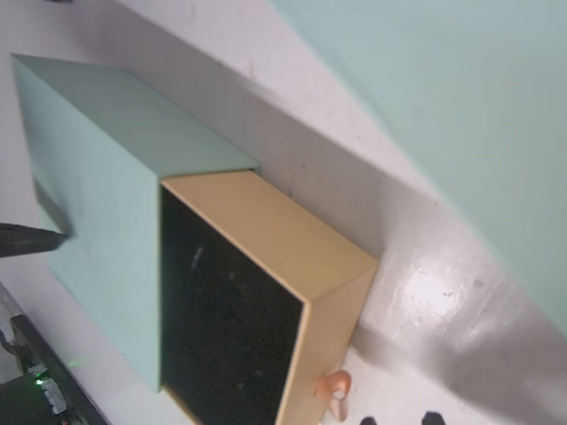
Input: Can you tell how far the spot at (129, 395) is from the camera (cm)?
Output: Approximately 27.2 cm
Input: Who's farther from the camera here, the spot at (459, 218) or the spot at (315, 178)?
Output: The spot at (315, 178)
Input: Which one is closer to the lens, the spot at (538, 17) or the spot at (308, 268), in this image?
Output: The spot at (538, 17)
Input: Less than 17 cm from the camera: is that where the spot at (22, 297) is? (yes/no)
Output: No
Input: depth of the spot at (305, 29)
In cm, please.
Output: Approximately 9.5 cm
